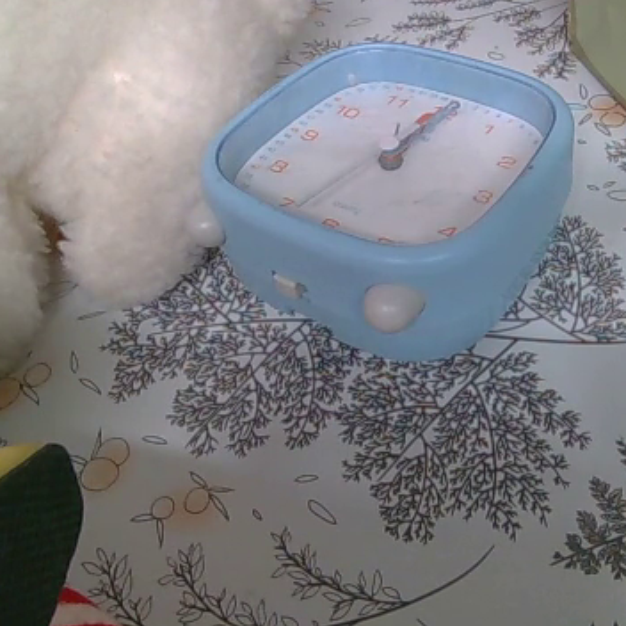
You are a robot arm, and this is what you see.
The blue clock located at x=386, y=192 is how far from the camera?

18.8 centimeters.

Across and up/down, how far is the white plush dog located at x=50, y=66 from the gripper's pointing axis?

Left: 9.3 centimeters and up: 2.9 centimeters.

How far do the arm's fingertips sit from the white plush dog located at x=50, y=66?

14.7 centimeters.

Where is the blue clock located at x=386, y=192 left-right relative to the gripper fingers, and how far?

Left: 0.6 centimeters.

